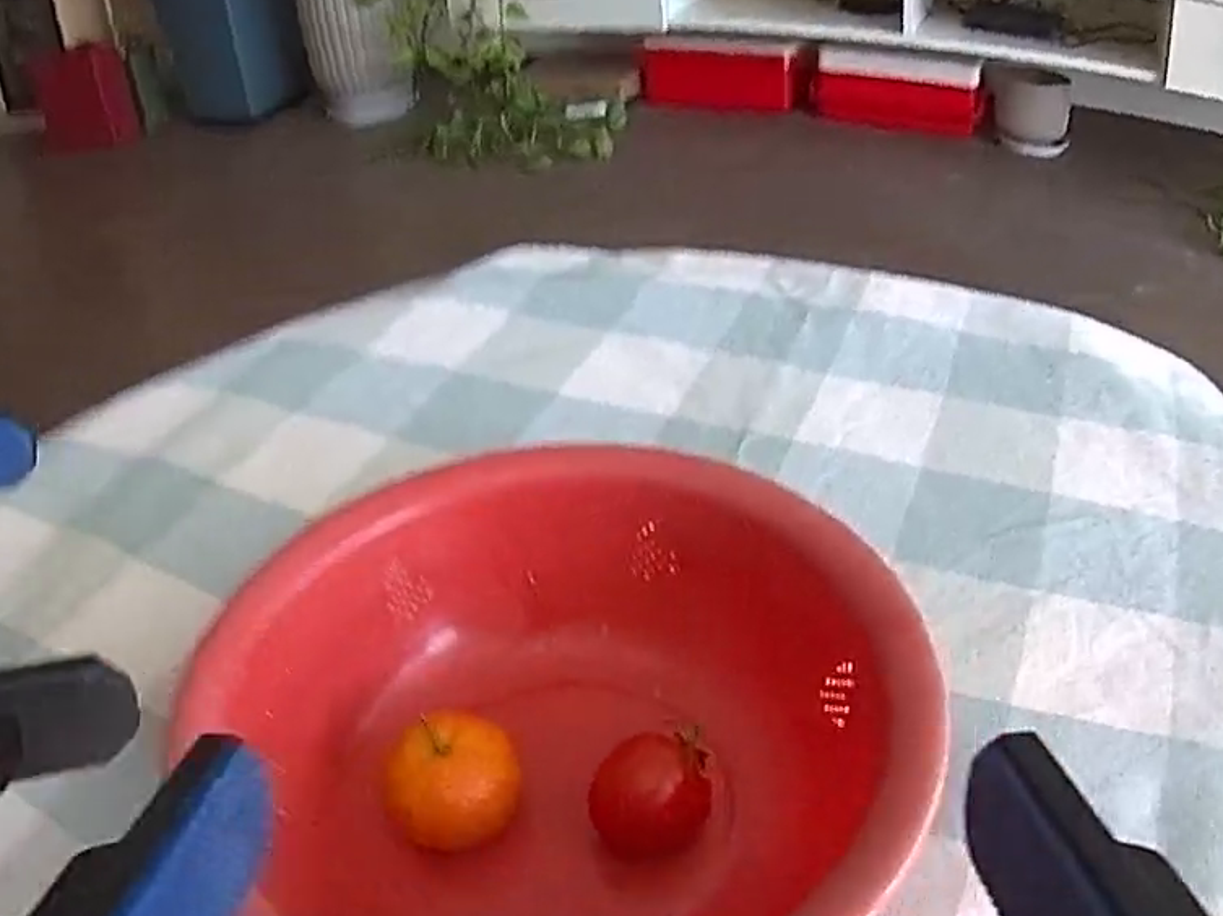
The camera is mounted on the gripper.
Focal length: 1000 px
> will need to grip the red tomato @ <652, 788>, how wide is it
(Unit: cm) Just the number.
3.3
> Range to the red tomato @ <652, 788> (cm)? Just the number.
25.1
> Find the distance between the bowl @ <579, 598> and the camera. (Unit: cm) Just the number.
32.1
